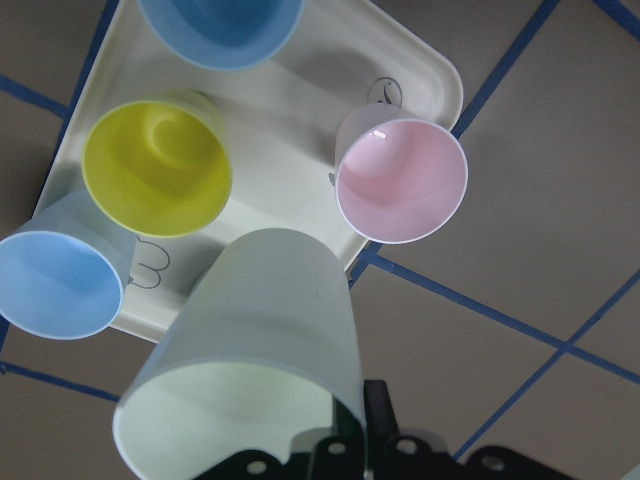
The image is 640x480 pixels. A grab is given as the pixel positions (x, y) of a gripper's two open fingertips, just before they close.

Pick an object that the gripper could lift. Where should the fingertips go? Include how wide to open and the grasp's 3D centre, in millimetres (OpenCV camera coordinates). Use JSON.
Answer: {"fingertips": [[94, 109], [238, 187]], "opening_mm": 90, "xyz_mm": [-89, -53, 273]}

